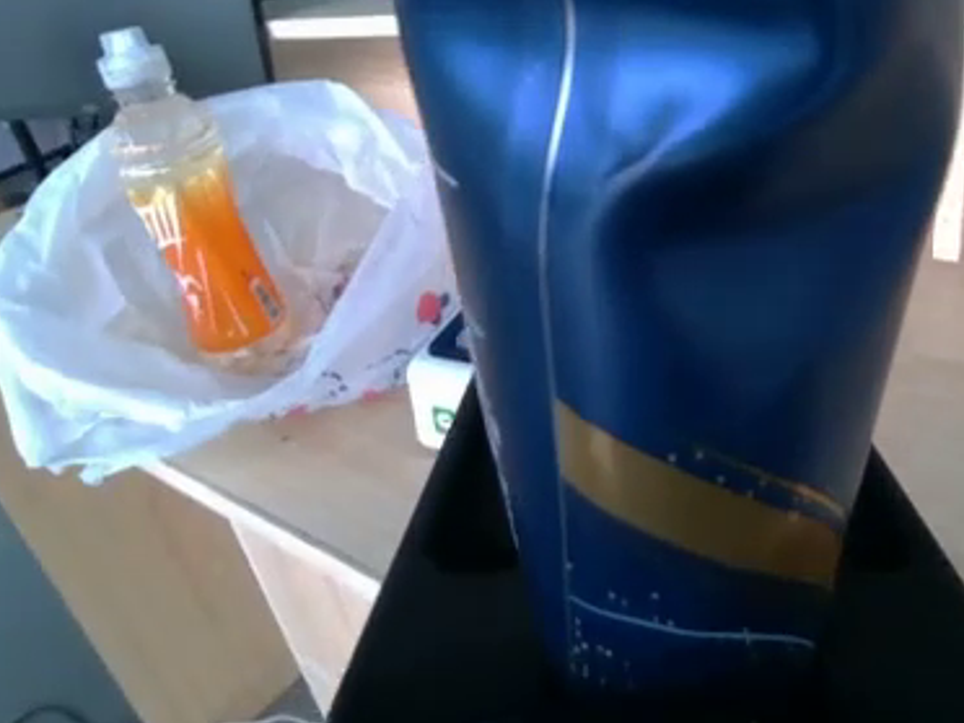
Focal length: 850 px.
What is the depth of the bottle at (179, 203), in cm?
54.9
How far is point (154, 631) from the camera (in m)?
1.331
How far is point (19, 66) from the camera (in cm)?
107.0
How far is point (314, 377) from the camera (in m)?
0.493
